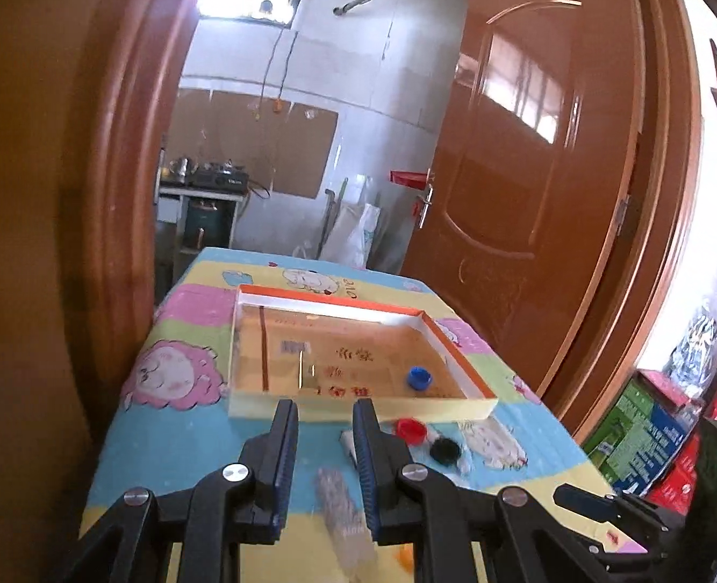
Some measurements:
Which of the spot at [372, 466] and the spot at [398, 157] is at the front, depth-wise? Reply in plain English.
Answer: Out of the spot at [372, 466] and the spot at [398, 157], closest to the camera is the spot at [372, 466].
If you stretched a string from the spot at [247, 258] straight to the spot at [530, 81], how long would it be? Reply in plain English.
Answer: The spot at [530, 81] lies at a distance from the spot at [247, 258] of about 38.3 inches.
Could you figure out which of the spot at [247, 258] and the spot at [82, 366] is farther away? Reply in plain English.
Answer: Between the spot at [82, 366] and the spot at [247, 258], the one that lies farther from the camera is the spot at [247, 258].
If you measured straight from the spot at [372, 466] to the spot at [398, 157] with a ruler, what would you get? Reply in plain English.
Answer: The spot at [398, 157] lies at a distance from the spot at [372, 466] of about 99.7 inches.
